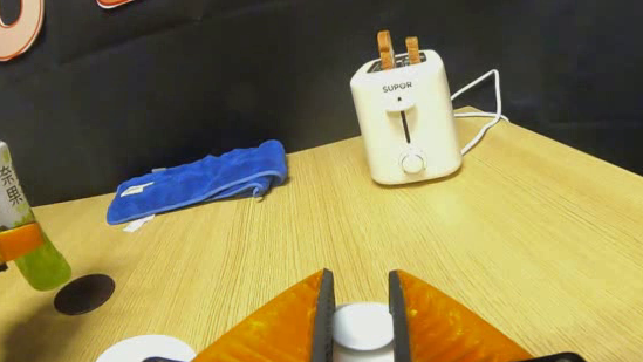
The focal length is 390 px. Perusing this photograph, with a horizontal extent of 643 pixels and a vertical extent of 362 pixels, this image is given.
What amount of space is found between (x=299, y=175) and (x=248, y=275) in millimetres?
307

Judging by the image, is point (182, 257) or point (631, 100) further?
point (631, 100)

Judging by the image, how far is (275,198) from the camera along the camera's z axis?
60.7 cm

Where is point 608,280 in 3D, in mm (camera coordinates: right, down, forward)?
(220, 105, 227)

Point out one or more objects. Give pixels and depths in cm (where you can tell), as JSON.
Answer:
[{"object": "cream toaster", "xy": [406, 130], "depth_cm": 47.6}, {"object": "open white teacup", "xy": [364, 361]}, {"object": "wooden table", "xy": [599, 265], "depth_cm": 24.6}, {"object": "folded blue cloth", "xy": [200, 181], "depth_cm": 69.7}, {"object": "coaster", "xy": [84, 294], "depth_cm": 41.7}]

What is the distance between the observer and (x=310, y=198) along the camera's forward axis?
0.569 m

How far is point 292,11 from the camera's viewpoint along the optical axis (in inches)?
25.02

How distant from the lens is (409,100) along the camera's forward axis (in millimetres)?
454

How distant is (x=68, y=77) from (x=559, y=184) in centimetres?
91.5

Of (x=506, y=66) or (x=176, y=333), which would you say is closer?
(x=176, y=333)

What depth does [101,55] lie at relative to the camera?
2.117 ft

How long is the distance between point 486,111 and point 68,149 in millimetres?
961

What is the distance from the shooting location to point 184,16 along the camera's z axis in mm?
623

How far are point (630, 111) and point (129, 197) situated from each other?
1029 mm

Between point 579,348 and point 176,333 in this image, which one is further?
point 176,333

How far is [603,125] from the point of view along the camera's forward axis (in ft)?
2.038

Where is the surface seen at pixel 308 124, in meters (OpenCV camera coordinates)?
(-0.027, -0.130, 0.767)

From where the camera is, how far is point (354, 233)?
1.445 ft
